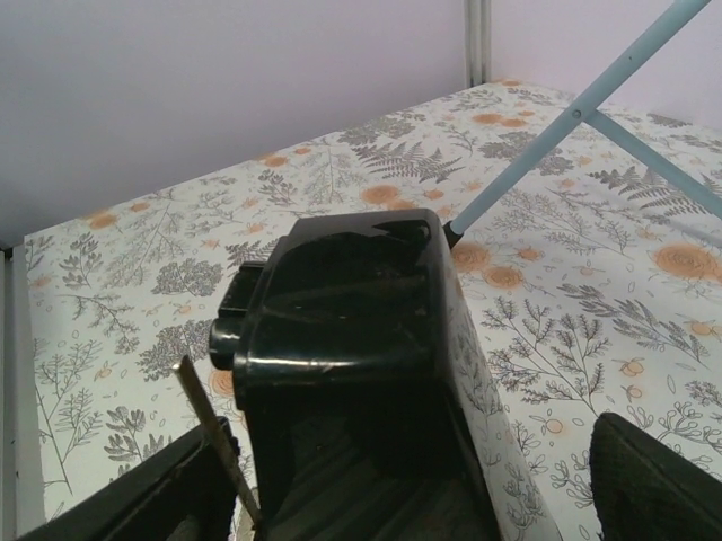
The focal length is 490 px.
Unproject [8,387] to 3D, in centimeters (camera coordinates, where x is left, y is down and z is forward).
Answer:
(25.9, 8.6, 38.2)

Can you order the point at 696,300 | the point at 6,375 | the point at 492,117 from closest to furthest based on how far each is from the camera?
the point at 696,300
the point at 6,375
the point at 492,117

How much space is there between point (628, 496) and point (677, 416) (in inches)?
8.80

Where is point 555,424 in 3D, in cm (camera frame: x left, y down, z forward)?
(-10.9, 8.6, 26.1)

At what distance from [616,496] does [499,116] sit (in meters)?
0.636

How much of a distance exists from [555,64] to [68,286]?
26.60 inches

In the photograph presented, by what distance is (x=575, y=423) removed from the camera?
25.9cm

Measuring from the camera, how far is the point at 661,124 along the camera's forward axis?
21.97 inches

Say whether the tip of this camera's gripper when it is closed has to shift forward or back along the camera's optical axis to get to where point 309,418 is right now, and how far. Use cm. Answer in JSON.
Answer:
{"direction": "back", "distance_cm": 2.6}

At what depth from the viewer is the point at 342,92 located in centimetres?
71.6

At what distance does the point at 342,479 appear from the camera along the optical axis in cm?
7.1

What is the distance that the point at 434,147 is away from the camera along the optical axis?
59.1 cm

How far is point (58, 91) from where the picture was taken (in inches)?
21.90

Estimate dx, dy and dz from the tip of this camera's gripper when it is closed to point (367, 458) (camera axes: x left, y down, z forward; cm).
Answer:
(1.0, -0.8, -2.5)

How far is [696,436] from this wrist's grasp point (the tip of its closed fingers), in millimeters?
228

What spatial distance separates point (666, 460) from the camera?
0.067m

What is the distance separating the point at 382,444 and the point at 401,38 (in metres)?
0.756

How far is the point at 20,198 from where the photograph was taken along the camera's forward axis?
0.586 metres

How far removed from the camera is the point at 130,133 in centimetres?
60.8

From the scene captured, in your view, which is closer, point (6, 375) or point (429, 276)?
point (429, 276)

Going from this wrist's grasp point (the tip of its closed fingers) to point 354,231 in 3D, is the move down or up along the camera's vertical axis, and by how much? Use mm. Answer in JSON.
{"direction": "up", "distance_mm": 42}

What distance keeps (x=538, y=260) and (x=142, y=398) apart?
12.02 inches

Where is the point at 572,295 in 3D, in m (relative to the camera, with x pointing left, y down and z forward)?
(-0.155, 0.019, 0.341)

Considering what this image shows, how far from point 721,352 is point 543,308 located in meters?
0.112

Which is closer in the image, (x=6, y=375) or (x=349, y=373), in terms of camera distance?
(x=349, y=373)

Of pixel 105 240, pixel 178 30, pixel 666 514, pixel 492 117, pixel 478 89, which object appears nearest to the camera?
pixel 666 514
